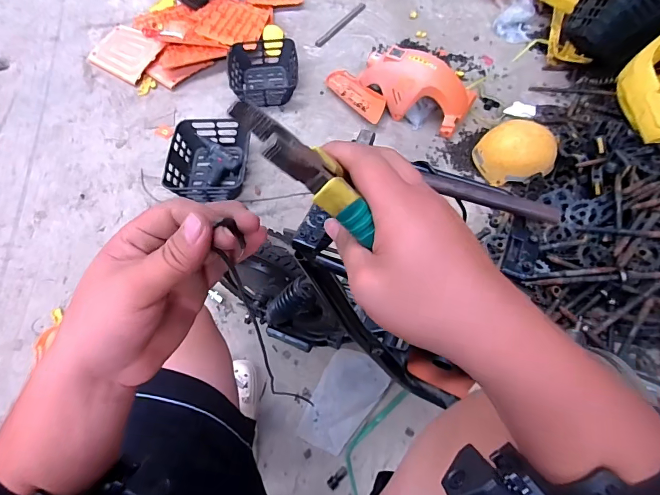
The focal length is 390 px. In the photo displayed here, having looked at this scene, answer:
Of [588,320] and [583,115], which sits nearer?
[588,320]

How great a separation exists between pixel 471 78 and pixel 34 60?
2190 millimetres

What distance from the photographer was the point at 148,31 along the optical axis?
6.214 feet

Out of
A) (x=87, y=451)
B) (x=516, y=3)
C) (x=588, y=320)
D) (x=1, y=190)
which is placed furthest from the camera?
(x=516, y=3)

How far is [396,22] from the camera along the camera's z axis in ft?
6.776

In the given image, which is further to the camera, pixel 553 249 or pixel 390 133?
pixel 390 133

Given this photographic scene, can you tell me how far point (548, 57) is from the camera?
1883 mm

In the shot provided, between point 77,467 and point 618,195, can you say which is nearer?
point 77,467

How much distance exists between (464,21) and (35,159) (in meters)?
2.172

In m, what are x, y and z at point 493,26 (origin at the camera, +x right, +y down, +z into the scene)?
(0.818, -1.129, 2.058)

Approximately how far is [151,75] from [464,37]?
155.4cm

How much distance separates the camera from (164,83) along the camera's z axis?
176.3 cm

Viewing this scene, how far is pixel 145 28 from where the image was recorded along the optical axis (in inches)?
75.87

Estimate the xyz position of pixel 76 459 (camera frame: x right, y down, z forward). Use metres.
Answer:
(-0.166, 0.138, 0.242)

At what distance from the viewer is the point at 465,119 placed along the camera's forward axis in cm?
167.2

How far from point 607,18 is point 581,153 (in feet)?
1.926

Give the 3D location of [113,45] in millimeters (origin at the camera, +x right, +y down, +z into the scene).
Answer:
(-1125, -1049, 1884)

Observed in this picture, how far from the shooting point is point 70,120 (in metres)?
1.644

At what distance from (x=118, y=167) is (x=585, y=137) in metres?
1.751

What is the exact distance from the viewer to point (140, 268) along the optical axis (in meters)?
0.215

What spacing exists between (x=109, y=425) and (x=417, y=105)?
1606mm

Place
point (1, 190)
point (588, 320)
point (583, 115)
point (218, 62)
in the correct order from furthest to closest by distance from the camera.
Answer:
point (218, 62)
point (583, 115)
point (1, 190)
point (588, 320)

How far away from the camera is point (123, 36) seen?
189.8cm
